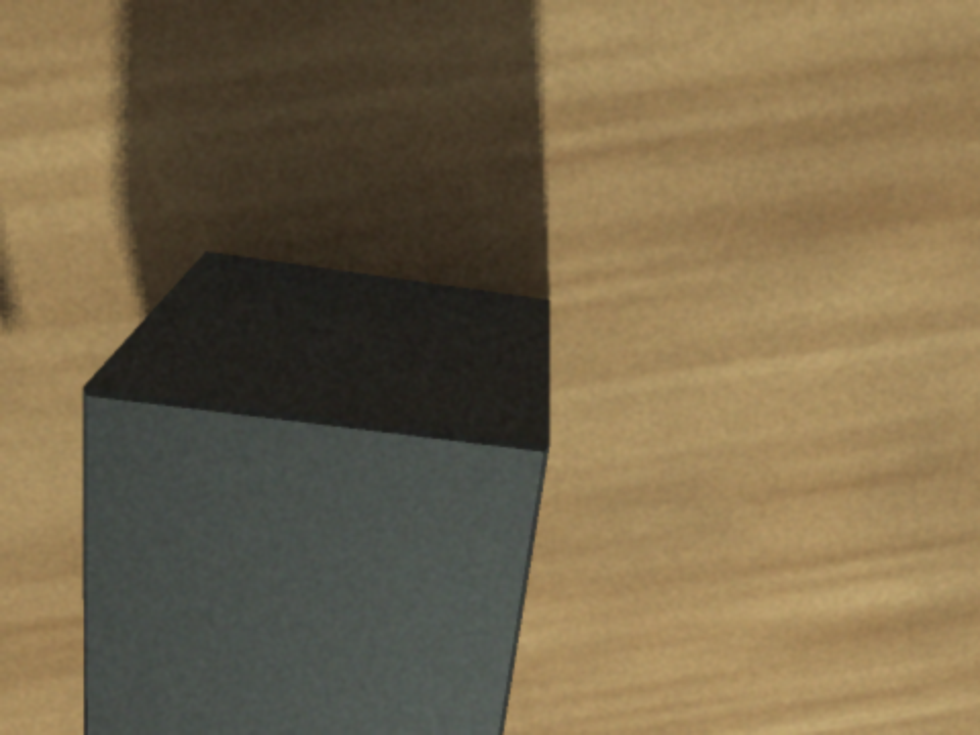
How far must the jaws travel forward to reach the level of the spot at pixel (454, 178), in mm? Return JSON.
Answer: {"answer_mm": 37}
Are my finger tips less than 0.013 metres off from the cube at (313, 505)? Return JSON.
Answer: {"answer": false}
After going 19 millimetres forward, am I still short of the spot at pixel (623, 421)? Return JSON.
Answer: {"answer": true}
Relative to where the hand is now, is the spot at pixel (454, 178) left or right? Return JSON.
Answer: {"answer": "left"}
